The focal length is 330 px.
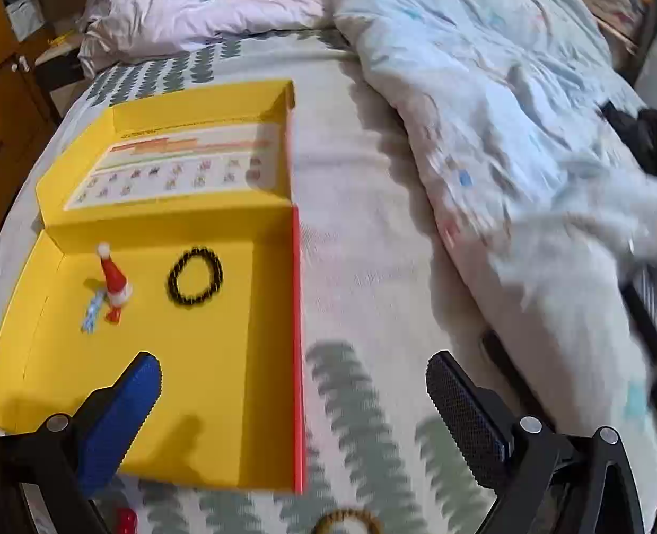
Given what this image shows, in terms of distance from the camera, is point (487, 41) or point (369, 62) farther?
point (487, 41)

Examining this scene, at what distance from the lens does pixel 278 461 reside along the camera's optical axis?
226 millimetres

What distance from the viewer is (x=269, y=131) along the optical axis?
0.422m

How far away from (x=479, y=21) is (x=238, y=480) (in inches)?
47.49

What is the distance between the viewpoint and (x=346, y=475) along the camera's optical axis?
0.754 feet

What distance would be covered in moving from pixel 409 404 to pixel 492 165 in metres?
0.275

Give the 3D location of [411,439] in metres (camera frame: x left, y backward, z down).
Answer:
(-0.074, -0.250, 0.147)

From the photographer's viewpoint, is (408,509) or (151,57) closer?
(408,509)

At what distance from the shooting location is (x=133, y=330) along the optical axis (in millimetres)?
281

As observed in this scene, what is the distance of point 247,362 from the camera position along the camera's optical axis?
27.2 centimetres

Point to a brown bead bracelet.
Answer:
(346,532)

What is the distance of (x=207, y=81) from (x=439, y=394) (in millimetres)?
656

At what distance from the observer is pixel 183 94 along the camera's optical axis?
440 millimetres

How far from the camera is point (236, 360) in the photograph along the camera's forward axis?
272 mm

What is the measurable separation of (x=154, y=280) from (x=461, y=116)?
1.377ft

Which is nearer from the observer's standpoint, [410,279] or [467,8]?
[410,279]

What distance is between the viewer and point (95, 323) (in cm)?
28.1

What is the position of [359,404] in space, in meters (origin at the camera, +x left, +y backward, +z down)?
(-0.028, -0.261, 0.116)

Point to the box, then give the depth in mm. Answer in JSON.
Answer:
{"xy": [203, 374], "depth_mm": 262}
